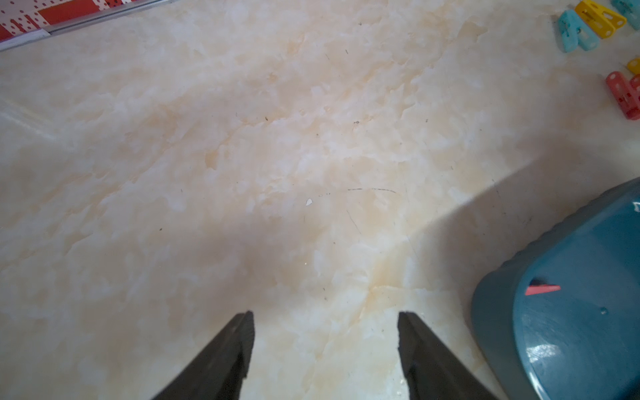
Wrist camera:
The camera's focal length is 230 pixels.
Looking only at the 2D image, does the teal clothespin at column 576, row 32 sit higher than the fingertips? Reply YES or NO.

YES.

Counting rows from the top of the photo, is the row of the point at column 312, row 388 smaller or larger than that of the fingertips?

Larger.

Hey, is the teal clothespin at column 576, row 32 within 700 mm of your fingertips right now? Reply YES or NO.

YES.

